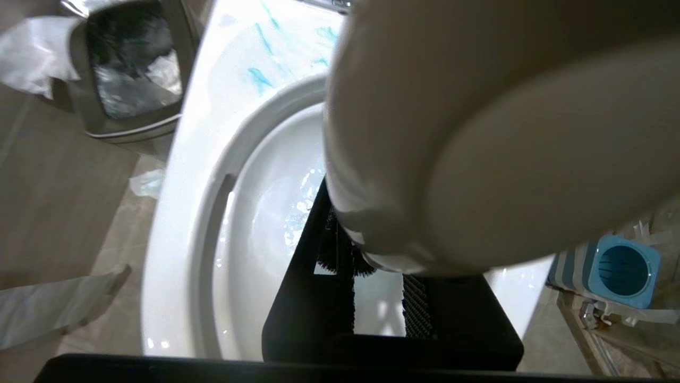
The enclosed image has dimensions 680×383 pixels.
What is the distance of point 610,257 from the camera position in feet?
1.812

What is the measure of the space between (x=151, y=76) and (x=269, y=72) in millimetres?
368

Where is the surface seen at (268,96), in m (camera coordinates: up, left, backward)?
(0.090, 0.071, -0.331)

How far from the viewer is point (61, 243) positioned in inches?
24.83

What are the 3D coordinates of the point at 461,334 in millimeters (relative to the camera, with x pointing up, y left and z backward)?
(-30, -25, -72)

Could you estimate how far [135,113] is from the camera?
490 millimetres

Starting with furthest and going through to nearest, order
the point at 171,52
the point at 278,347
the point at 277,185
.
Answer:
the point at 171,52 → the point at 277,185 → the point at 278,347

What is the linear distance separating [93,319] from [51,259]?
0.170m

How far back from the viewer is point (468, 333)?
0.235 feet

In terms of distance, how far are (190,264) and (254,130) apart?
145mm

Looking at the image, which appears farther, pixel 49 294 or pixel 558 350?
pixel 558 350

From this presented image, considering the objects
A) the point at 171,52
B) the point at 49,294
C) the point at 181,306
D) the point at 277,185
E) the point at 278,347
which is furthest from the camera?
the point at 171,52

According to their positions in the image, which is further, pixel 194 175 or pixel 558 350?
pixel 558 350

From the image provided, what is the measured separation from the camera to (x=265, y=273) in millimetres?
433

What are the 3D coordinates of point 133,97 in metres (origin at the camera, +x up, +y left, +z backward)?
(0.136, 0.309, -0.503)

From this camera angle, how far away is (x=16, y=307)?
0.466 m

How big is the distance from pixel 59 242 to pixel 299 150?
527 mm

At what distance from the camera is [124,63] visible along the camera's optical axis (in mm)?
557

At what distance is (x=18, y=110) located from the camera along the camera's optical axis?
0.483 metres

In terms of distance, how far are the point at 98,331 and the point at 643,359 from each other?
1.092 metres

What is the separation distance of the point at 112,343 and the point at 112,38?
599mm

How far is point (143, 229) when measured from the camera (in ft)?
2.454
